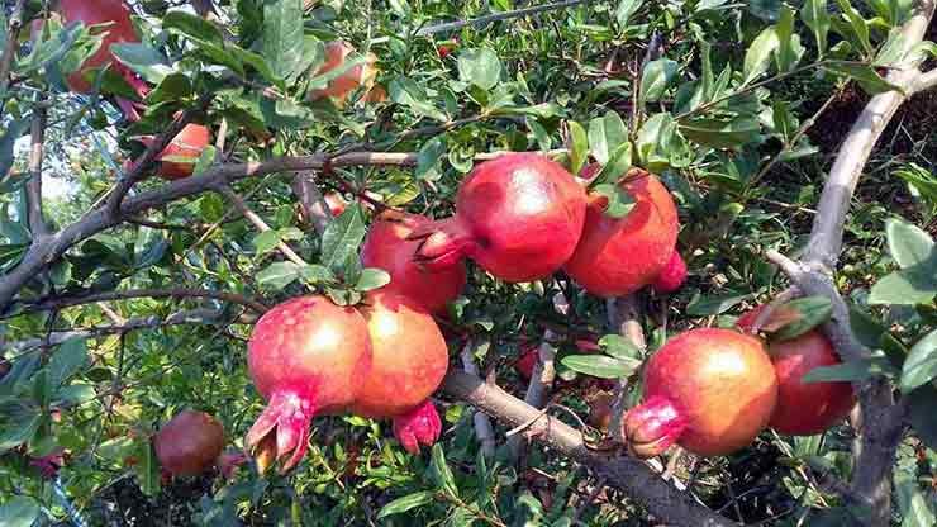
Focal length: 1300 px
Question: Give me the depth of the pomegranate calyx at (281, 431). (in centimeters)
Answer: 70.1

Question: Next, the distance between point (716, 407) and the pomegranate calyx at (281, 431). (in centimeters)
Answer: 24.0

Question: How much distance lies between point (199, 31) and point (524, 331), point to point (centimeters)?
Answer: 40.2

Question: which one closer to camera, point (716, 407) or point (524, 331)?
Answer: point (716, 407)

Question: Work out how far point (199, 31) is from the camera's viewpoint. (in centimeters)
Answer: 68.7

